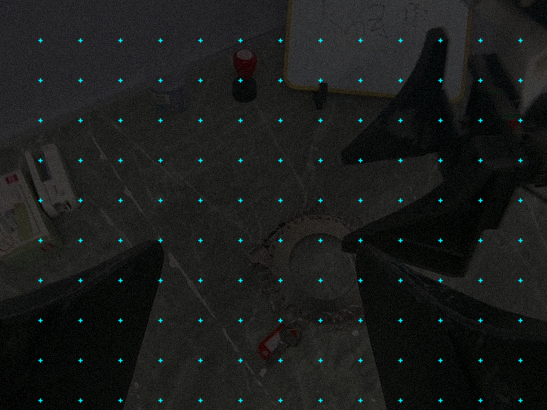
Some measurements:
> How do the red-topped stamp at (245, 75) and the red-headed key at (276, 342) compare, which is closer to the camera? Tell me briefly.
Closer: the red-headed key
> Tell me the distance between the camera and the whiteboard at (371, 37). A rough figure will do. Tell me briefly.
56 cm, roughly.
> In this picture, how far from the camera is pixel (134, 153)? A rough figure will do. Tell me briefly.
Roughly 50 cm.
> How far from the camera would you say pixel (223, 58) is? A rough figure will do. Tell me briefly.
That's 62 cm.
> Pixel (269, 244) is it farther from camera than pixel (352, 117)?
nope
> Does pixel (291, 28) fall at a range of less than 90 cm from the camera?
yep
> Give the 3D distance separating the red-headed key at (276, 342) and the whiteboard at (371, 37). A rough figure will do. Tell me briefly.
~48 cm
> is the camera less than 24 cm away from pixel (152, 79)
nope
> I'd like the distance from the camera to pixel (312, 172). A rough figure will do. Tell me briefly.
I'd estimate 51 cm.
